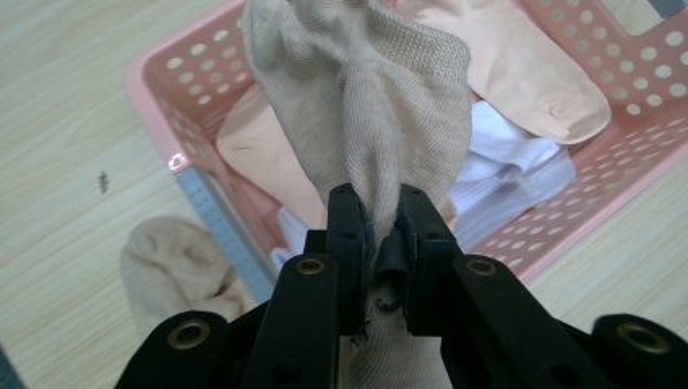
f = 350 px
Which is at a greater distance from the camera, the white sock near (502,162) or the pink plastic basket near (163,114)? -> Between the white sock near (502,162) and the pink plastic basket near (163,114), the one lying at greater depth is the white sock.
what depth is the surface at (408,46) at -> The surface at (408,46) has a depth from the camera of 4.7 inches.
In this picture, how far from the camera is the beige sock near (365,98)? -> Relative to the camera, the beige sock near (365,98) sits at a depth of 4.2 inches.
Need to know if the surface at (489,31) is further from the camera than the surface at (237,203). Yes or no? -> Yes
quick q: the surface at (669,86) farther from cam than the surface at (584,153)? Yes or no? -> No
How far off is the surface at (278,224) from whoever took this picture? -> The estimated depth of the surface at (278,224) from the camera is 9.8 inches.
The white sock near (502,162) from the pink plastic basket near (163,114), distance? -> Taking depth into account, the white sock near (502,162) and the pink plastic basket near (163,114) are 8.2 inches apart.
